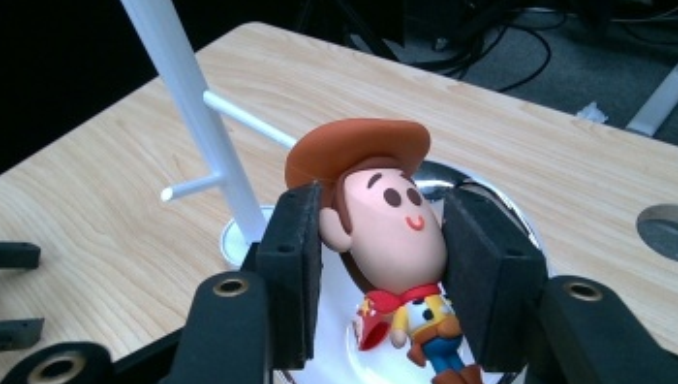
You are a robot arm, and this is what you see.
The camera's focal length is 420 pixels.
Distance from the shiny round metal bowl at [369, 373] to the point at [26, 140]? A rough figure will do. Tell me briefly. About 82 centimetres.
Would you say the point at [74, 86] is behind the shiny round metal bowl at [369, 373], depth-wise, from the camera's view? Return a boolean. True
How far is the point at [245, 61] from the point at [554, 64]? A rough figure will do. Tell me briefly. Just about 129 centimetres.
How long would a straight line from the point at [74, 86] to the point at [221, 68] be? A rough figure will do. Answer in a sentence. The distance is about 47 centimetres.
